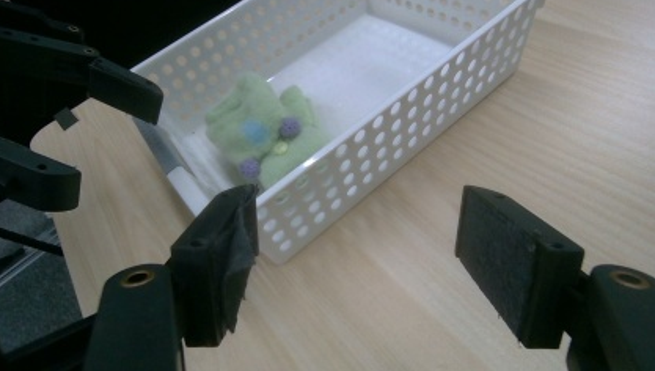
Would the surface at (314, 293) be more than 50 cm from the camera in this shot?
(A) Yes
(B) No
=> B
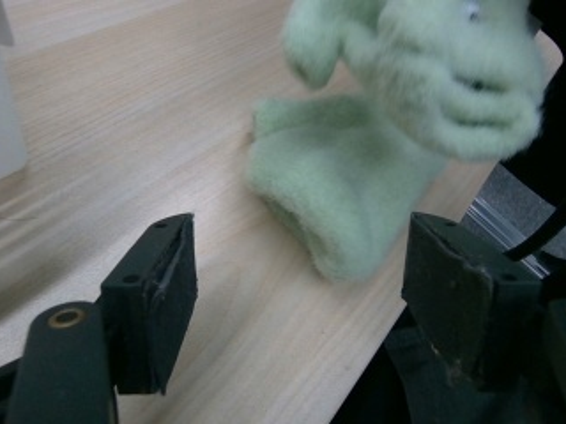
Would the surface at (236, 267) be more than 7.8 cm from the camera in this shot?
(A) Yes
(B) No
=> A
